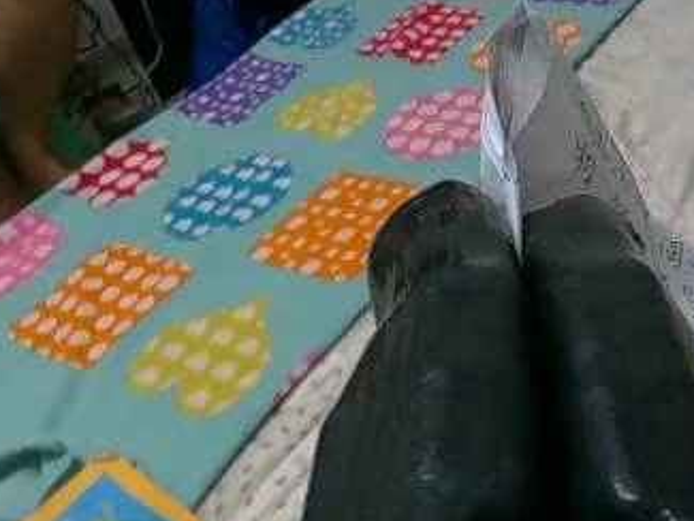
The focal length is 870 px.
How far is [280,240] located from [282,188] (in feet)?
0.27

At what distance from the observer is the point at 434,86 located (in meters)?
0.92

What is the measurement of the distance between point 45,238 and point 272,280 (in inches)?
11.82

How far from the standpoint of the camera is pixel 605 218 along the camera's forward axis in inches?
3.47

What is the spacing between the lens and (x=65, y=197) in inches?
38.48

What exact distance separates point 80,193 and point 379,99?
1.119 feet

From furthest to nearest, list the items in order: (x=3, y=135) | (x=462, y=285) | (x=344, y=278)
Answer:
1. (x=3, y=135)
2. (x=344, y=278)
3. (x=462, y=285)

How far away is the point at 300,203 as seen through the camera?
32.74 inches

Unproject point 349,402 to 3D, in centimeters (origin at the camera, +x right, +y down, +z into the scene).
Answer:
(0.0, 1.1, 6.8)

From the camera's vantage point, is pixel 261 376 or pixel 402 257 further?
pixel 261 376

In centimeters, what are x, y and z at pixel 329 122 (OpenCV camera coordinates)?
(-1.7, -14.9, 93.5)

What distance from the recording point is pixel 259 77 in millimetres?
1065

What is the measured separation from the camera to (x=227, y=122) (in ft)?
3.29

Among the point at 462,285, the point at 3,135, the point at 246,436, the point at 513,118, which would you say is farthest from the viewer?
the point at 3,135

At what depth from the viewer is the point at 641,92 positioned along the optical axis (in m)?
0.80

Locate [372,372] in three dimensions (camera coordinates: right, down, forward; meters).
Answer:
(0.002, 0.009, 0.068)

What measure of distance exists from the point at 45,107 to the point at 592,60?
78.3 cm

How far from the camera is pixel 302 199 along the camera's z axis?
0.84 m

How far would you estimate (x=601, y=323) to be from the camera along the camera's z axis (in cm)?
6.7

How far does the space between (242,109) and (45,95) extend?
375 mm

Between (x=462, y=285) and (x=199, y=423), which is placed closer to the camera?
(x=462, y=285)

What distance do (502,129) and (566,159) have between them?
1.3cm

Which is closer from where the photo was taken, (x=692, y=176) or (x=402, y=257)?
(x=402, y=257)
